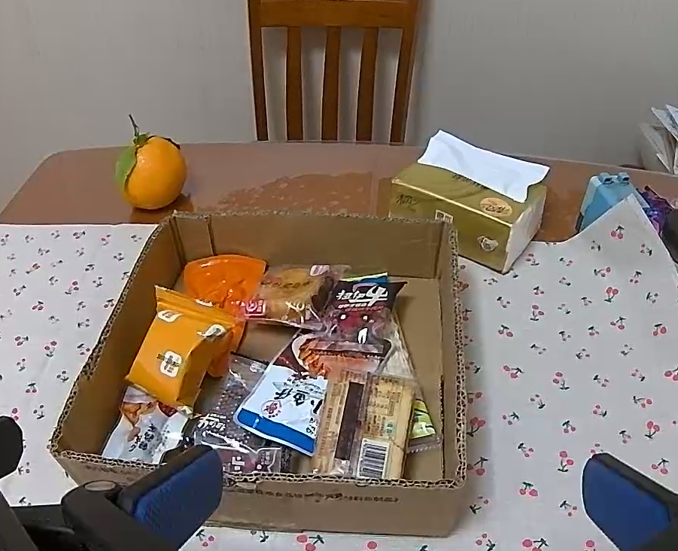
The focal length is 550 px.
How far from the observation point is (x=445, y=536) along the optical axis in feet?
1.108

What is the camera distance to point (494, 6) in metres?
1.145

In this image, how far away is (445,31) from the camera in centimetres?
120.3

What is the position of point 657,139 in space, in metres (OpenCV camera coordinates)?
(0.745, -0.341, 1.156)

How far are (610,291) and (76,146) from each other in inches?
58.38

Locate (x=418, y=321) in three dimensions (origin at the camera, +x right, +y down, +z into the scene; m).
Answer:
(0.066, 0.039, 0.468)

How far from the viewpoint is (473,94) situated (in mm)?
1301

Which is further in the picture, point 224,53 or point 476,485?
point 224,53

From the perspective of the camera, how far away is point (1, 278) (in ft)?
1.782

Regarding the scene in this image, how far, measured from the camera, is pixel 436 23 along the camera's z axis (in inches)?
47.01

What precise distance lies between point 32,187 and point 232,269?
0.393 metres

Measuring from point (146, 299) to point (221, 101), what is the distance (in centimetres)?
105.0

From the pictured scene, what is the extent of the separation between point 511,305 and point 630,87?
1.048m

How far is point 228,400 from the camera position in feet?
1.264

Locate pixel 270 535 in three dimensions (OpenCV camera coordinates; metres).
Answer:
(-0.049, 0.171, 0.342)

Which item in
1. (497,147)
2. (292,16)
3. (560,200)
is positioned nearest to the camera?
(560,200)

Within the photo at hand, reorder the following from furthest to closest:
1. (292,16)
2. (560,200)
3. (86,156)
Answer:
(292,16)
(86,156)
(560,200)

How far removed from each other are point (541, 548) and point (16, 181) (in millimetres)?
1797

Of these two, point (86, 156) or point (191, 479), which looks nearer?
point (191, 479)

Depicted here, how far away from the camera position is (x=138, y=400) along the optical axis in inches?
15.52

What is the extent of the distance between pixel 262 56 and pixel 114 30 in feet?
1.385

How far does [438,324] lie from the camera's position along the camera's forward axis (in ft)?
1.523

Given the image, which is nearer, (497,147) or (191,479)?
(191,479)
